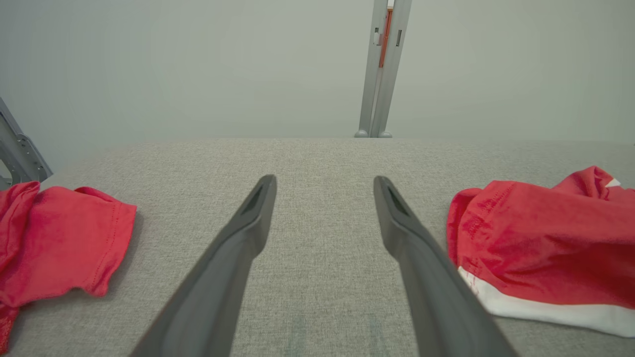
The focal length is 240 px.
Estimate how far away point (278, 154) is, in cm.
33.3
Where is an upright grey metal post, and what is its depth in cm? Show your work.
Location: (379, 74)
Opposite edges: (366, 66), (397, 70)
Size in pixels = √((397 - 366)² + (70 - 66)²) = 31 px
Physical size ≈ 7.8 cm
Distance = focal length · physical size / size in pixels = 240 · 7.8 / 31 = 60.4 cm
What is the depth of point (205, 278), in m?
0.060
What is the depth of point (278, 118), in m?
0.666
